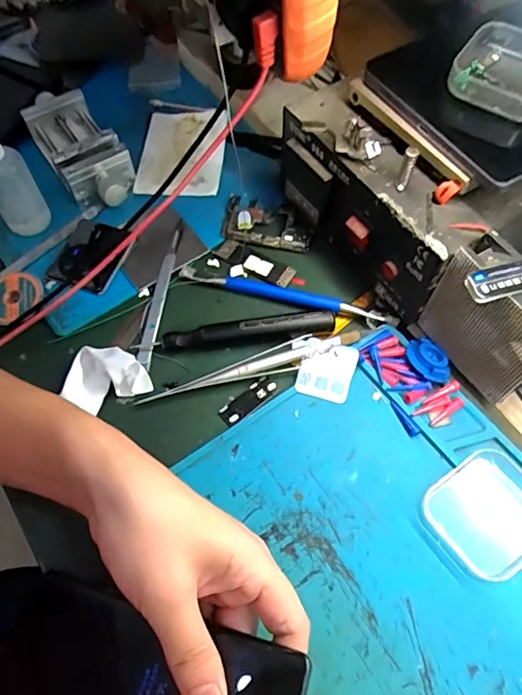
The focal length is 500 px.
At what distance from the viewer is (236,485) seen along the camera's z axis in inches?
12.24

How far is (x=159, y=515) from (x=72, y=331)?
195 mm

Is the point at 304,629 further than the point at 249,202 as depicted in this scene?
No

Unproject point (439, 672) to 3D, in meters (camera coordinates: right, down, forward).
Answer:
(0.097, 0.177, 0.257)

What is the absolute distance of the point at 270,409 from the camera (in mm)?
338

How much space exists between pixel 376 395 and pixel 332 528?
0.317 feet

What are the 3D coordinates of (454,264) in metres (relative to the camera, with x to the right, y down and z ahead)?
(0.116, -0.049, 0.304)

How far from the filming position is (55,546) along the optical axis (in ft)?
0.95

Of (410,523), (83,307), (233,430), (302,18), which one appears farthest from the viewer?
(83,307)

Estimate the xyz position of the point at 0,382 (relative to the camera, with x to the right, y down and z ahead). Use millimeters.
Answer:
(-148, 21, 282)

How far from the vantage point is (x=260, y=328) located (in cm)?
35.7

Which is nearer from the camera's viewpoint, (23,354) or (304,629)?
(304,629)

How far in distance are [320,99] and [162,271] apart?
0.17m

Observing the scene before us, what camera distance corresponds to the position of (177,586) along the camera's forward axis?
21.4 centimetres

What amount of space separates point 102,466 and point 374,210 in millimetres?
226

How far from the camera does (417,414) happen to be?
12.96 inches

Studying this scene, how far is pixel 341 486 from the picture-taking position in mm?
309

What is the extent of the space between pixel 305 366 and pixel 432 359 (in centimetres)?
8.7

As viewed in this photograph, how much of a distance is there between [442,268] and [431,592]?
19.3cm

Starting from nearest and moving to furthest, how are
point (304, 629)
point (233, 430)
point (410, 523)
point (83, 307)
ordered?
point (304, 629)
point (410, 523)
point (233, 430)
point (83, 307)

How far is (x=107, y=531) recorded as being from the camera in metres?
0.22

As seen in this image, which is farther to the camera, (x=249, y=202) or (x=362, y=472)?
(x=249, y=202)

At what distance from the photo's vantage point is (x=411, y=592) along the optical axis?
27.9 cm
